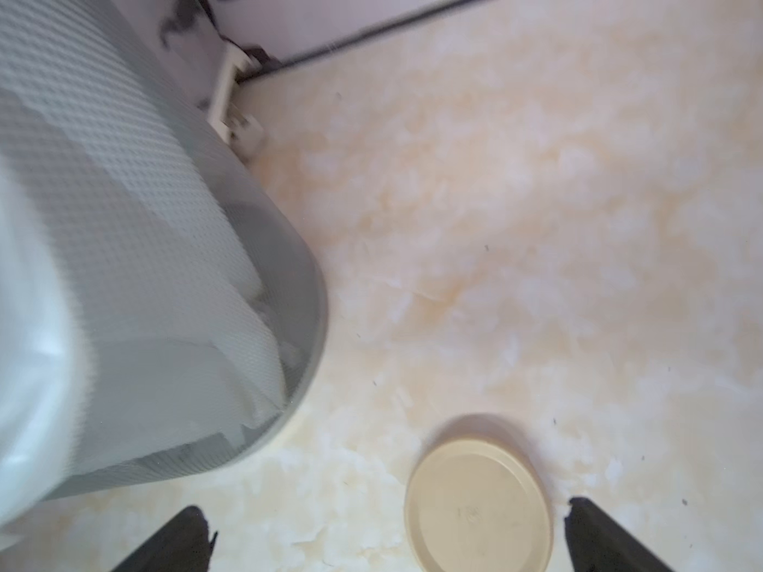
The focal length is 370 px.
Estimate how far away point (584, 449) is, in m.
0.219
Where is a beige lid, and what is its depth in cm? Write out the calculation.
Pixel: (478, 526)
Opposite edges: (411, 547), (544, 497)
Span in the image = sqrt((544 - 411)^2 + (547 - 497)^2) = 142 px
Actual span ≈ 8.0 cm
Distance from the camera = focal length * actual span / span in the image = 370 * 8.0 / 142 = 20.8 cm
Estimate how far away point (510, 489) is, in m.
0.209
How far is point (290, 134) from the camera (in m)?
0.368
